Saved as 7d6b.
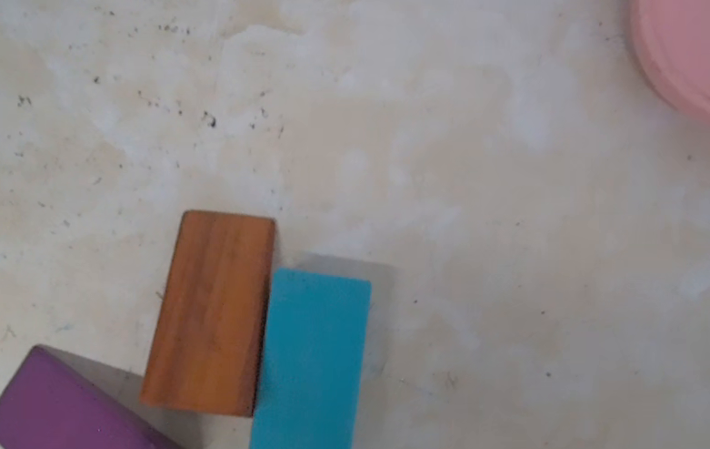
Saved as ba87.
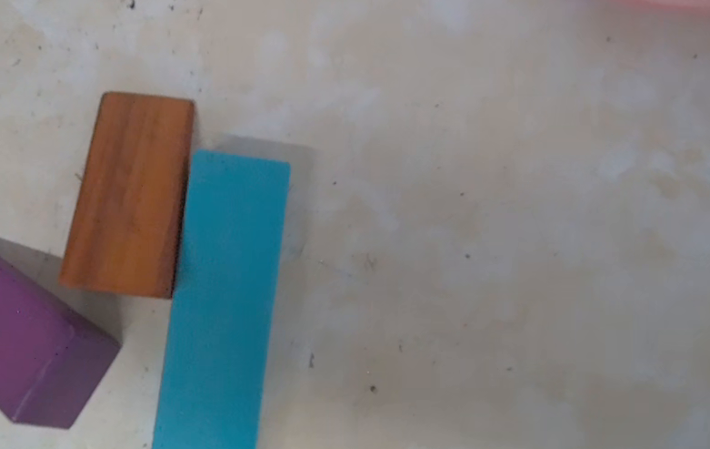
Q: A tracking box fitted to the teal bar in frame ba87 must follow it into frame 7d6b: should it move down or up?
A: down
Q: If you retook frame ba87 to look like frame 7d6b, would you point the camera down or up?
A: up
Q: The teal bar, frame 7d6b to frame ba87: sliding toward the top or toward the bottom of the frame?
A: toward the top
